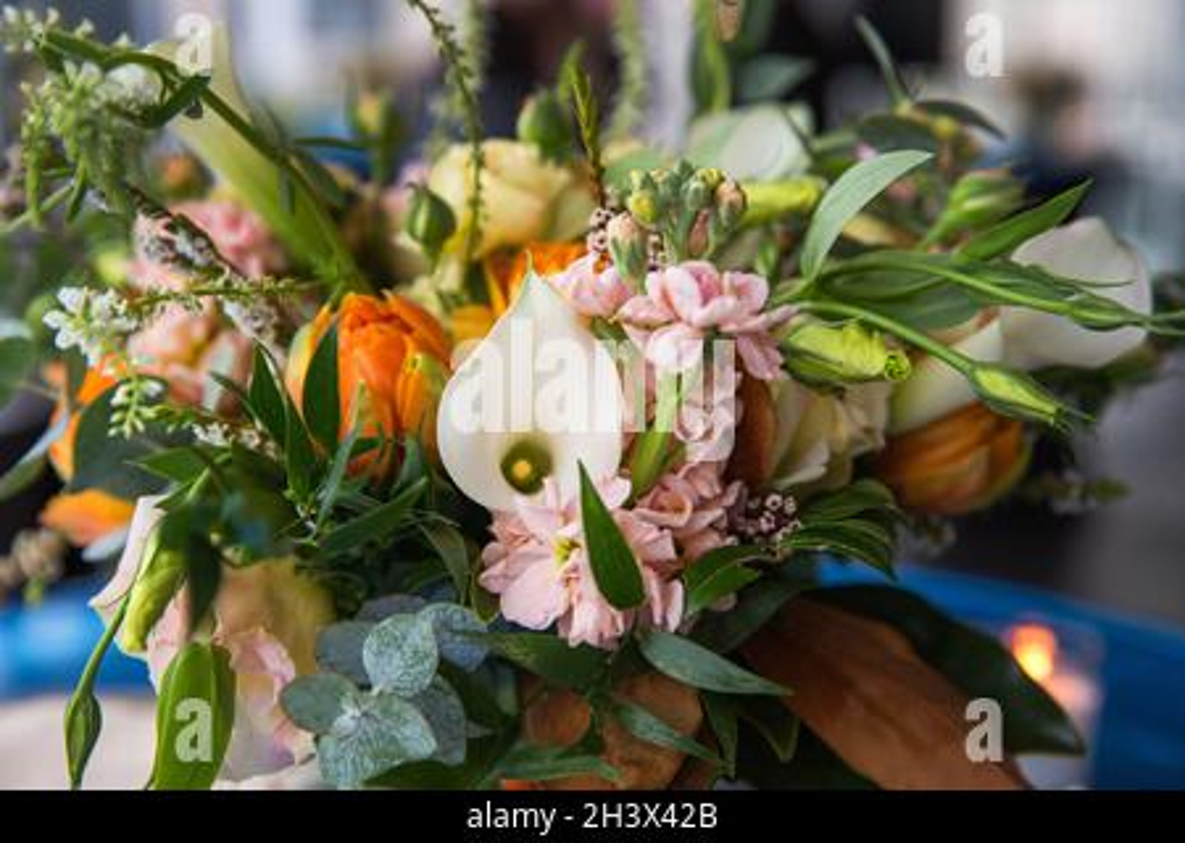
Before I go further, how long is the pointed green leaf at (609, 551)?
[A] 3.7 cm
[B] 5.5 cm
A
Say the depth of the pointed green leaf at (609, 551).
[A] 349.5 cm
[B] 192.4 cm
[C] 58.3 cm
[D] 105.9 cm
C
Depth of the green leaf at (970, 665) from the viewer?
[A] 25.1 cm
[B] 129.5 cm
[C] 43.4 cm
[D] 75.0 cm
D
